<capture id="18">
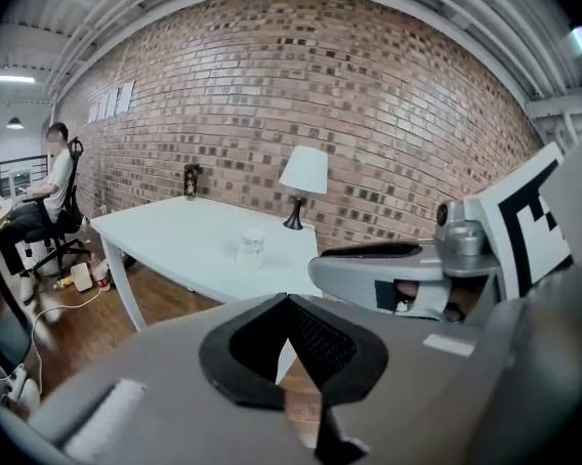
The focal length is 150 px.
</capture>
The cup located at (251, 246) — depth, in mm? 364
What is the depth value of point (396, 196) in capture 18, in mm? 755
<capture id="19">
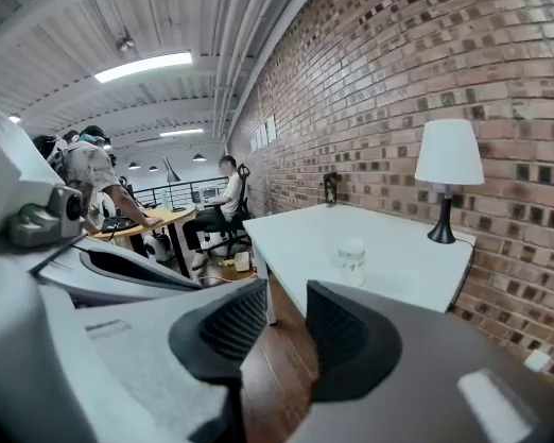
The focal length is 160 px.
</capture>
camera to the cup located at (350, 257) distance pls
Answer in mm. 298
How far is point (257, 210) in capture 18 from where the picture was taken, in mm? 864
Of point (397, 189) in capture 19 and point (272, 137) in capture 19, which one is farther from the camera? point (272, 137) in capture 19
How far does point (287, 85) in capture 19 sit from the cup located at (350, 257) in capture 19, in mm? 1606
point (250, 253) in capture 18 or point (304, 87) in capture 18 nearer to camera point (250, 253) in capture 18
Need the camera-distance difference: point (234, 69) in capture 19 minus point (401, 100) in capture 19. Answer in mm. 1290
